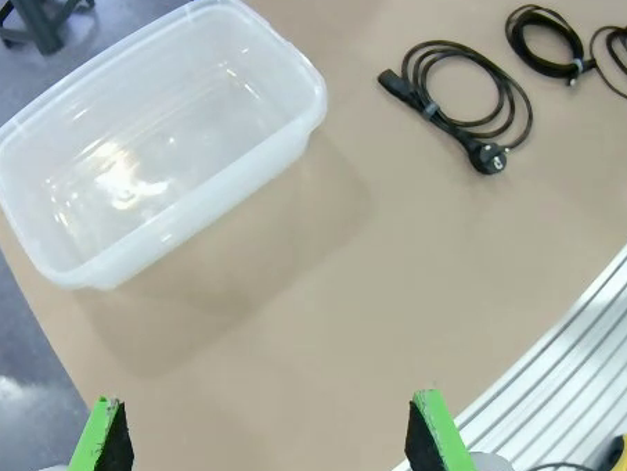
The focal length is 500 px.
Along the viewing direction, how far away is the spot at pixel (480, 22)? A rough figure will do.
68 cm
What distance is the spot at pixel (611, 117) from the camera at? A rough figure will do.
63 cm
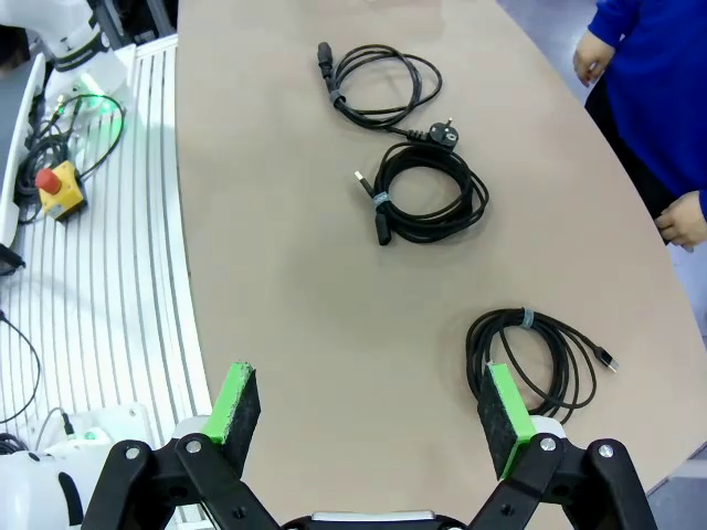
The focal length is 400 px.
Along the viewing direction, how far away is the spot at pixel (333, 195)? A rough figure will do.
45 cm
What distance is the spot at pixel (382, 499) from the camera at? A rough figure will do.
34 cm
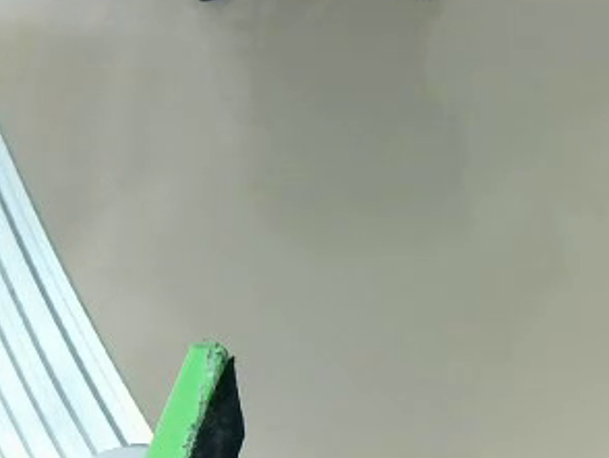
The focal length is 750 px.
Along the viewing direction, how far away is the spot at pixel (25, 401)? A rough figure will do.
60 cm
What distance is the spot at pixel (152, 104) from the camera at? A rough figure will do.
44 cm
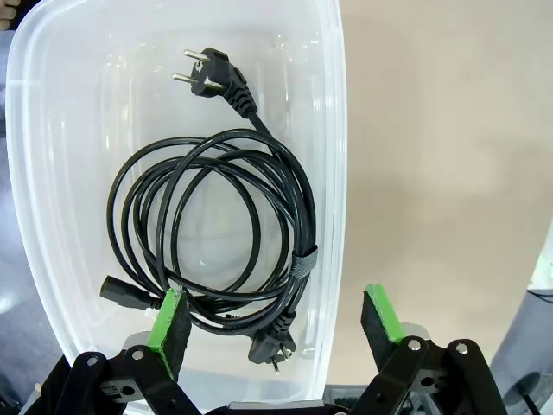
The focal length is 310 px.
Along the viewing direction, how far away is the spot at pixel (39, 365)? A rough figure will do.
164 cm
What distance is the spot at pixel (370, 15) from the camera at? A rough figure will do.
22 cm
